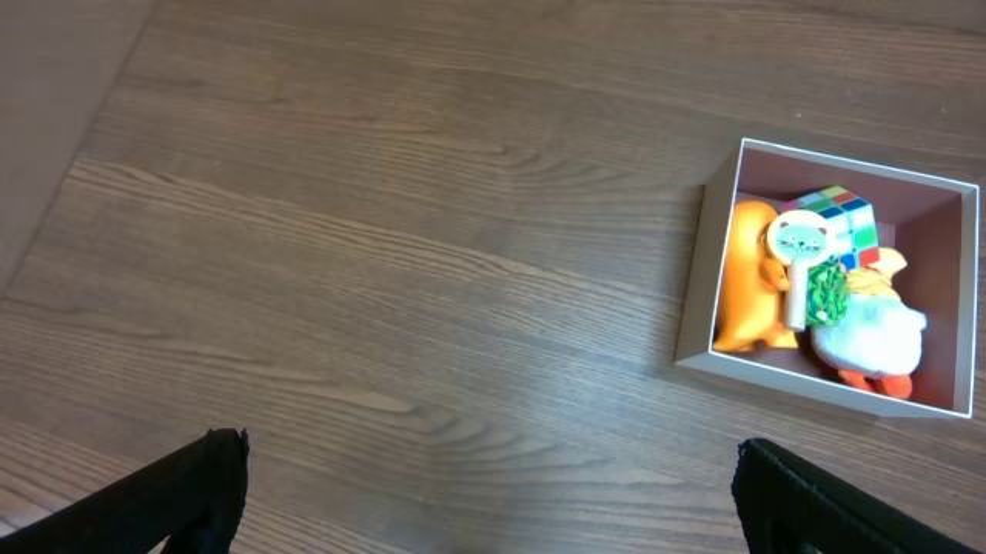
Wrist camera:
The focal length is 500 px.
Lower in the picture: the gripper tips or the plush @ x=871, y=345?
the gripper tips

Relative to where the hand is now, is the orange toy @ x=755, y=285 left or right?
right

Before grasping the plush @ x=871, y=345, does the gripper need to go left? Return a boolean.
false

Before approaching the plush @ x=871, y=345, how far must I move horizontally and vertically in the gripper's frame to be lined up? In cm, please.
30.1 to the right / 15.1 down

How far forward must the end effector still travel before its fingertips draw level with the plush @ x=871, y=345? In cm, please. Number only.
26.3

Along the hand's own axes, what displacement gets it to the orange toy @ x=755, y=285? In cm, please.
22.0 to the right / 11.9 down / 30.6 forward

